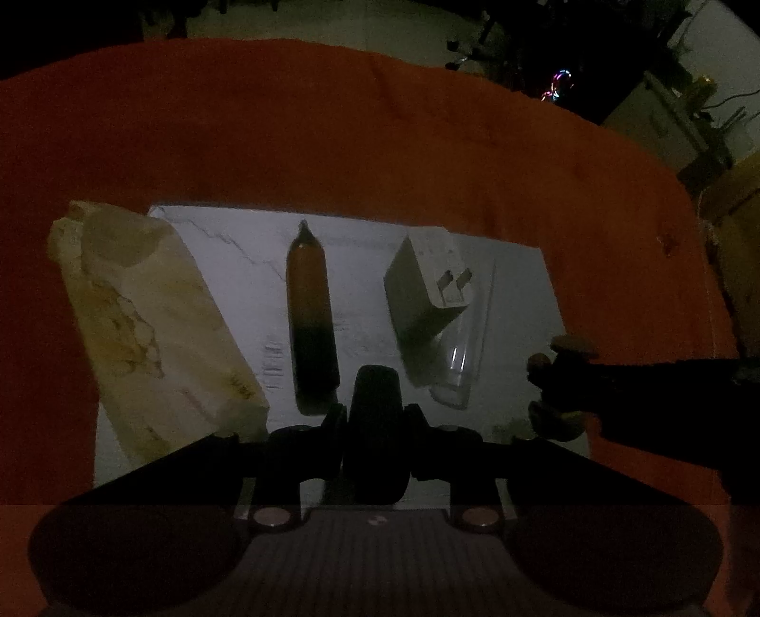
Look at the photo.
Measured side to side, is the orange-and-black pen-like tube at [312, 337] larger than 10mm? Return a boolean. true
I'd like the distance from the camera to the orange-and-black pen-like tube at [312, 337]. 198mm
